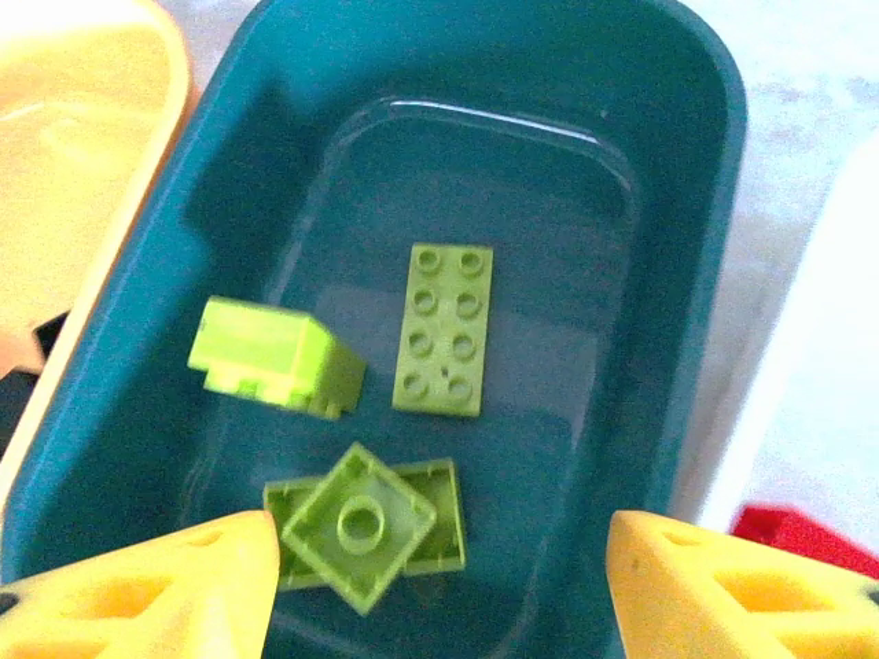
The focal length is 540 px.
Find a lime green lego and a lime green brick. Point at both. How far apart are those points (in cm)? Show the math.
Lime green lego: pixel (269, 356), depth: about 14.8 cm
Lime green brick: pixel (361, 525), depth: about 15.4 cm
Gap across the image: about 5.4 cm
Depth gap = 15.4 - 14.8 = 0.6 cm
Total distance = sqrt(gap across the image^2 + depth gap^2) = sqrt(5.4^2 + 0.6^2) = 5.4 cm
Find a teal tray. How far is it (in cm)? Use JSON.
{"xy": [563, 136], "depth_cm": 22.1}
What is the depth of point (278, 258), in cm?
22.2
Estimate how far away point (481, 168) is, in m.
0.226
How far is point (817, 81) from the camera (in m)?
0.222
